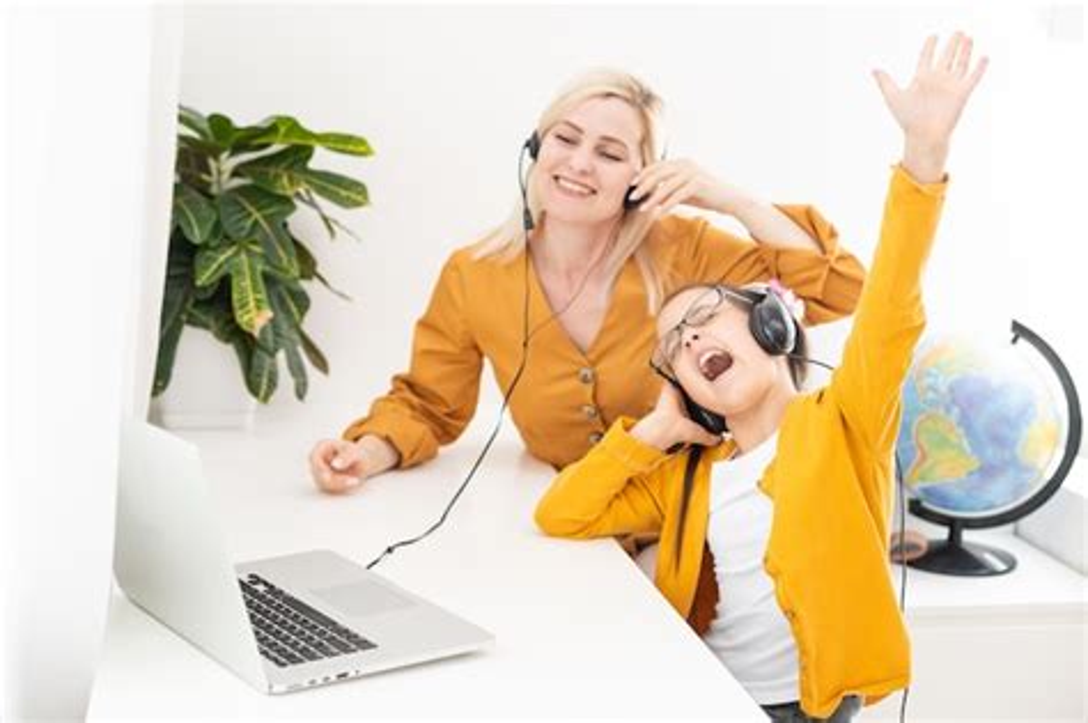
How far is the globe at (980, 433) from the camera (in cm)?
243.0
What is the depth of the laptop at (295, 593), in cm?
135.2
